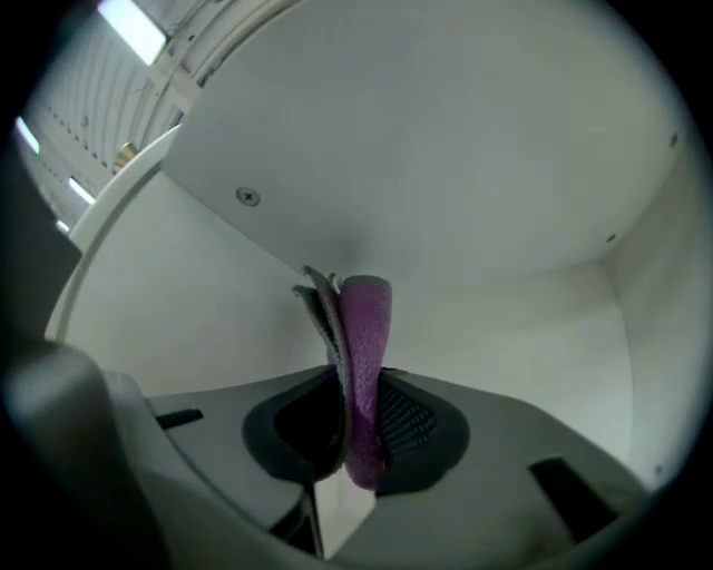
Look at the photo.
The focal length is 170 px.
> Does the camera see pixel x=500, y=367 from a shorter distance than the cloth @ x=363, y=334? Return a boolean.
False
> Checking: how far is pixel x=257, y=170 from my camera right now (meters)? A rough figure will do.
Roughly 0.08 m.
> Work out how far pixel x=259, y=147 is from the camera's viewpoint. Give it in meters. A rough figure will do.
It's roughly 0.06 m from the lens.
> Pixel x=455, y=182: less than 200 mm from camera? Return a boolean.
True
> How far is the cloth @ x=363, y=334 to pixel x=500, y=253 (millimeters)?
About 147 mm, straight-line.
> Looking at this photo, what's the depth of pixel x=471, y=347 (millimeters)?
154 mm or so.
